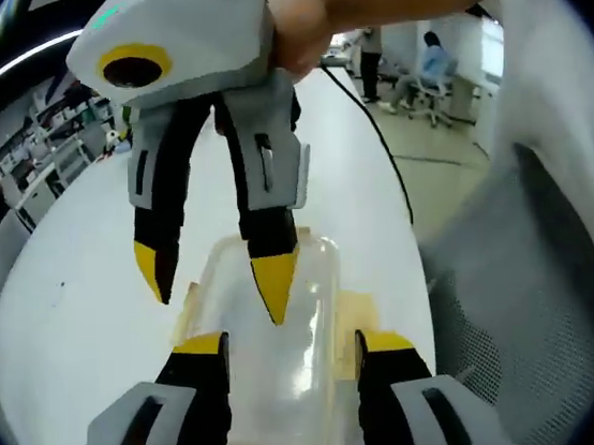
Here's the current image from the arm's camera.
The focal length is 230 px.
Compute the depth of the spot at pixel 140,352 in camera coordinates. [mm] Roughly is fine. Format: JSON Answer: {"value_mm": 183}
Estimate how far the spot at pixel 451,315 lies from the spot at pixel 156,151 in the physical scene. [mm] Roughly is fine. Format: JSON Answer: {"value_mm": 297}
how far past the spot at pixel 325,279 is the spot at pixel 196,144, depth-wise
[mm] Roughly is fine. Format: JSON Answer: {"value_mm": 312}
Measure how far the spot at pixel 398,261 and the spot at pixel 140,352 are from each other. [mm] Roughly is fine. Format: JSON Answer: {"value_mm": 320}
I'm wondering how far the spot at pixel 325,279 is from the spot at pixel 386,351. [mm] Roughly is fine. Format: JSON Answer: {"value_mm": 161}
